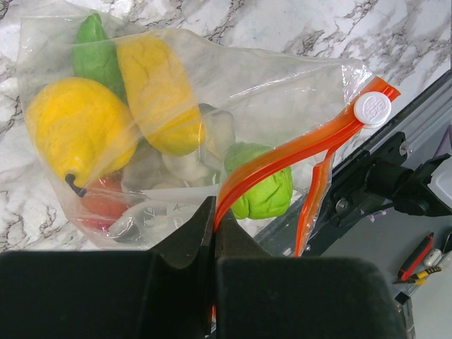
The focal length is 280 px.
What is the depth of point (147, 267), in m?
0.037
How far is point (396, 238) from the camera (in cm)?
65.4
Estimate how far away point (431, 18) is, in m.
0.468
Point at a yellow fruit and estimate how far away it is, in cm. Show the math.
Pixel: (160, 98)
Endpoints: (140, 35), (180, 155)
Apparent span = sqrt((180 - 140)^2 + (155 - 35)^2) = 126 px
Actual span: about 11.9 cm
Distance = focal length * actual span / apparent span = 280 * 11.9 / 126 = 26.4 cm
